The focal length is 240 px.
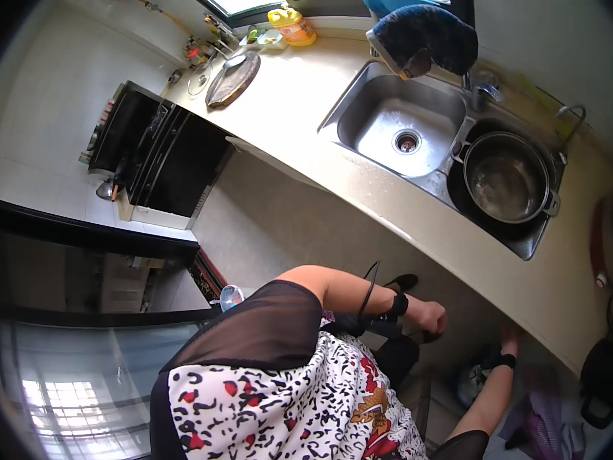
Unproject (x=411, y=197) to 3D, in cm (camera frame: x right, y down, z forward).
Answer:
(26.3, -8.1, 54.9)

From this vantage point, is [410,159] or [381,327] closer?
[381,327]

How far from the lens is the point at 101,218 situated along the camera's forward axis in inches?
59.47

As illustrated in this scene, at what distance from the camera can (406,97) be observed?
27.85 inches

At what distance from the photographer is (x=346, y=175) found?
2.079ft

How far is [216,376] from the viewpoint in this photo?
0.332 ft

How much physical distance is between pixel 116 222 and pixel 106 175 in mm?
815

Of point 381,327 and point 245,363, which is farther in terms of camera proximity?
point 381,327

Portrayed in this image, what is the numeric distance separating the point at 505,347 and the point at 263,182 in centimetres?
173.6

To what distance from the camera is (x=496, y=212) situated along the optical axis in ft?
1.67

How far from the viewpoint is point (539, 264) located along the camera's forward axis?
35.2 cm

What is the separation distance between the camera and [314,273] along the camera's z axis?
1.192 feet

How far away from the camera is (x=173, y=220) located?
6.817ft

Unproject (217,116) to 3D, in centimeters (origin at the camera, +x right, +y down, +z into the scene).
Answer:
(-46.6, -58.4, 105.8)

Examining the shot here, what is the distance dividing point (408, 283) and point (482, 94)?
1.03 meters

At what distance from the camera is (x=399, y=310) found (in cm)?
40.9

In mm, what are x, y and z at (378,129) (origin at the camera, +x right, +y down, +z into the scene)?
(270, -384, 814)

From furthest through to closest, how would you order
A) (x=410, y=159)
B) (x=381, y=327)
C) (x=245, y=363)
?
1. (x=410, y=159)
2. (x=381, y=327)
3. (x=245, y=363)

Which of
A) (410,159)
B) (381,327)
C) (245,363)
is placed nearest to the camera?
(245,363)

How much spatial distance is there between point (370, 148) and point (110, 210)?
215.7cm

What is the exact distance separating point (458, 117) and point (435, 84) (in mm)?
139

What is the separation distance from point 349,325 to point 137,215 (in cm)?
200.9
